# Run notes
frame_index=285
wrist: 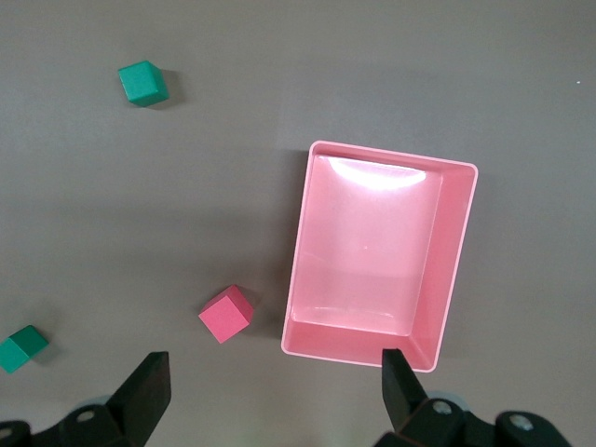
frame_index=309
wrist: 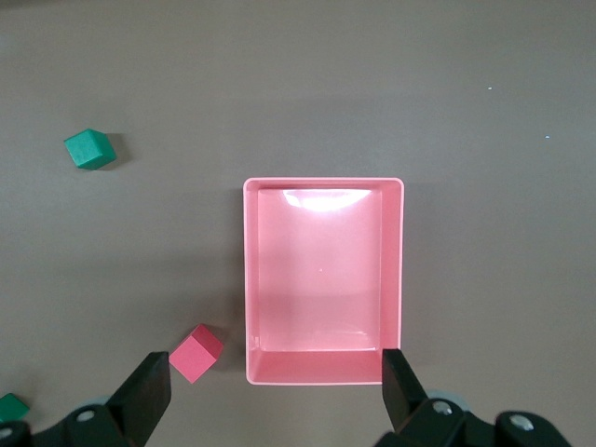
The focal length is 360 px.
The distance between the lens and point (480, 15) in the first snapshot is 56.2 cm.
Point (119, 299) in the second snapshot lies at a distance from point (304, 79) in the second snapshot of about 51.3 cm.
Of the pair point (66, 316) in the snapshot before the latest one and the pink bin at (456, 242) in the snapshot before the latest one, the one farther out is point (66, 316) in the snapshot before the latest one.
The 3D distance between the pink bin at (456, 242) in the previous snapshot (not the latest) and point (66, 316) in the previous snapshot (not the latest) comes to 68.1 cm.
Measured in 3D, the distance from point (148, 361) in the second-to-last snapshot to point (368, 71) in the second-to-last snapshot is 55.9 cm.
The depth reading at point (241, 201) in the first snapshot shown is 61.2 cm.
